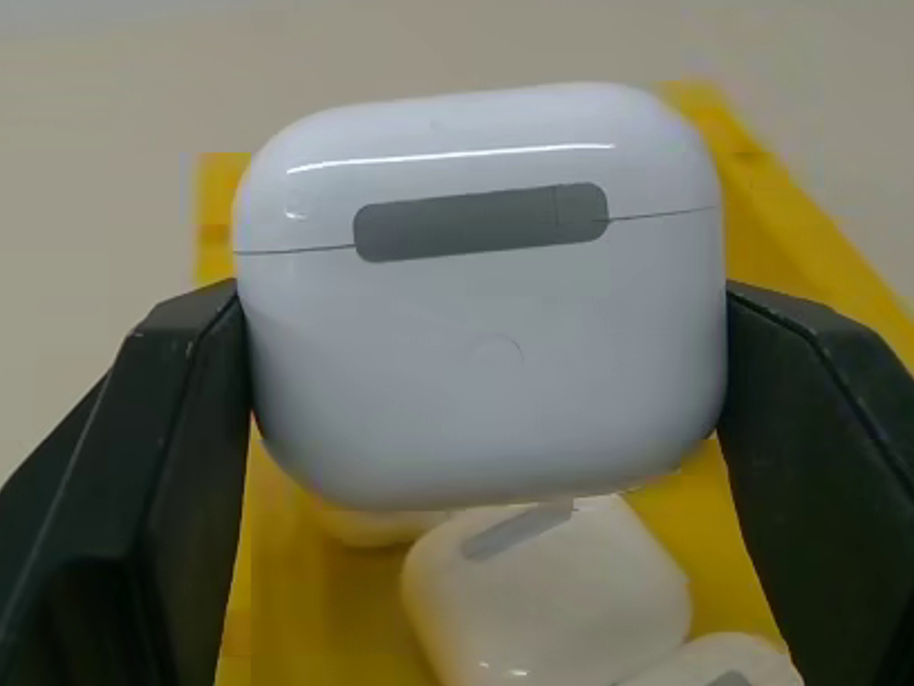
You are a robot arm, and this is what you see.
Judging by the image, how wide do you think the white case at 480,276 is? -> Around 5 cm
